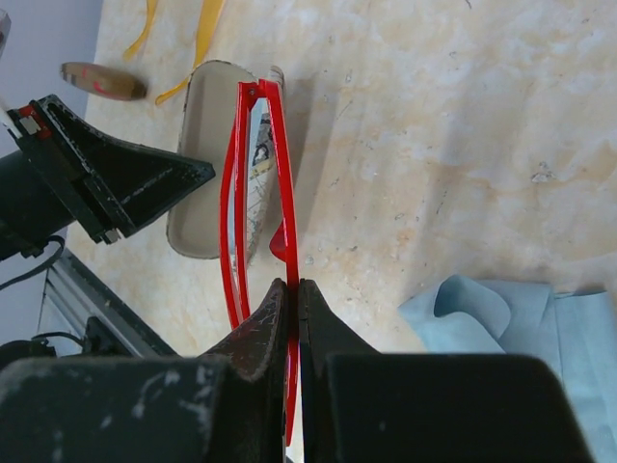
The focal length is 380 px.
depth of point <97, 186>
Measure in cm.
about 24.8 cm

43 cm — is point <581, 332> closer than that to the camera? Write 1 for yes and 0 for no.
1

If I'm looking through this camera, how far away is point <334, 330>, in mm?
about 92 mm

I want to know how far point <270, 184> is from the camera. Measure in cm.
about 27.5 cm

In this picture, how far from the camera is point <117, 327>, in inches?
about 20.1 in

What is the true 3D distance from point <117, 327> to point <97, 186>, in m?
about 0.330 m

